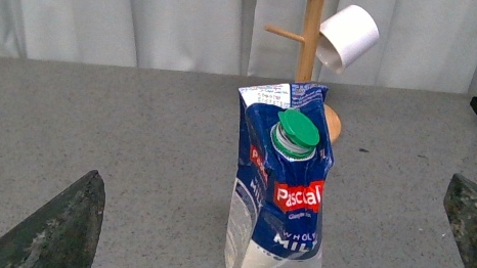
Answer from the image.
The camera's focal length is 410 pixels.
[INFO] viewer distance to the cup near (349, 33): 0.517 m
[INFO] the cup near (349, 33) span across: 0.061 m
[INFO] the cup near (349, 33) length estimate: 0.087 m
